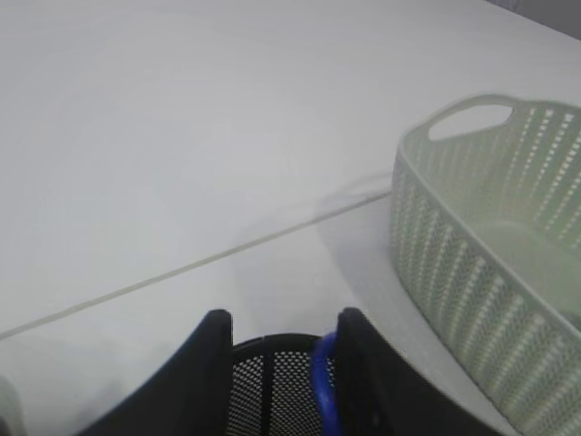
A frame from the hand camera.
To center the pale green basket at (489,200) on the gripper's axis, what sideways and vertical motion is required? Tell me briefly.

Move 15.3 cm right and 4.3 cm down.

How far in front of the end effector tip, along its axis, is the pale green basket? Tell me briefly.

Around 23.3 cm forward.

